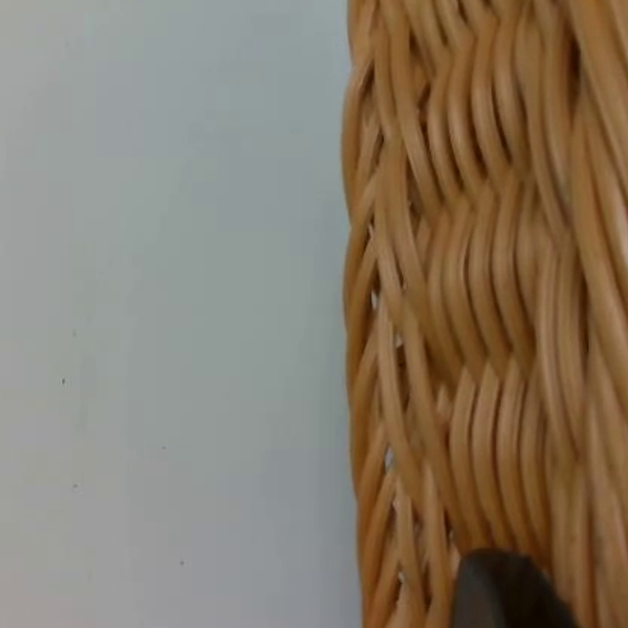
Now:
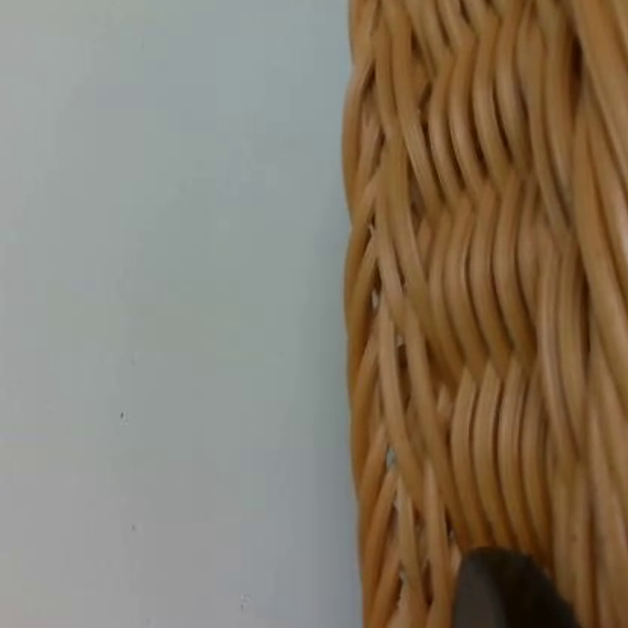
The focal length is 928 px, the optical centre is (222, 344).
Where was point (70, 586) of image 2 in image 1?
[16, 545]
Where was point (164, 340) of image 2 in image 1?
[105, 318]
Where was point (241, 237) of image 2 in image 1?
[180, 222]
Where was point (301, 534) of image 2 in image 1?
[241, 500]
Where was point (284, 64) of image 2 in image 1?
[219, 62]
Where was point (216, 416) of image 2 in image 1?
[156, 389]
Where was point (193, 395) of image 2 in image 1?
[134, 369]
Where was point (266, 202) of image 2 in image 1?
[203, 190]
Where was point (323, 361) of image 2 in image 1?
[262, 339]
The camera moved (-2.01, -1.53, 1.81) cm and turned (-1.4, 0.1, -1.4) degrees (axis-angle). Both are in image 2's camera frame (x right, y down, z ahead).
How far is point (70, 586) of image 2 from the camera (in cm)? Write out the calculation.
Match in image 1: (16, 545)
Lens distortion: small
Without the rotation = (16, 545) rotated by (1.4, -0.1, 1.4) degrees = (11, 516)
Shift in y = 516 − 586 = -70 px
Pixels from centre = 516 − 344 = 172 px
Depth = (focal length × move down − pixels from centre × move ahead) ÷ shift = (928 × (-1.53) − 172 × 1.81) ÷ (-70) = (-1419.84 − 311.32) ÷ (-70) = -1731.16 ÷ (-70) = 24.7 cm
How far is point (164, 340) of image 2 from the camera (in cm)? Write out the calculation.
Match in image 1: (105, 318)
Lens distortion: small
Without the rotation = (105, 318) rotated by (1.4, -0.1, 1.4) degrees = (104, 292)
Shift in x = 104 − 164 = -60 px
Pixels from centre = 104 − 222 = -118 px
Depth = (focal length × move right − pixels from centre × move ahead) ÷ shift = (928 × (-2.01) − (-118) × 1.81) ÷ (-60) = (-1865.28 − (-213.58)) ÷ (-60) = -1651.7 ÷ (-60) = 27.5 cm
